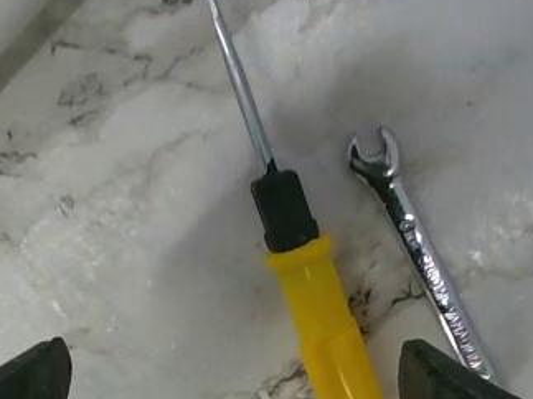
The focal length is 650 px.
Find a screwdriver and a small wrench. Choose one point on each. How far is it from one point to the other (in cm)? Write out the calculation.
Screwdriver: pixel (337, 361), depth ~ 17.1 cm
Small wrench: pixel (380, 168), depth ~ 17.3 cm
Offset in the image plane ~ 5.3 cm
Depth offset = 17.3 - 17.1 = 0.2 cm
Total distance = sqrt(offset in the image plane**2 + depth offset**2) = sqrt(5.3**2 + 0.2**2) = 5.3 cm
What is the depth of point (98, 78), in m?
0.18
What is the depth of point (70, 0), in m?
0.17
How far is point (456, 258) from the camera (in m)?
0.18
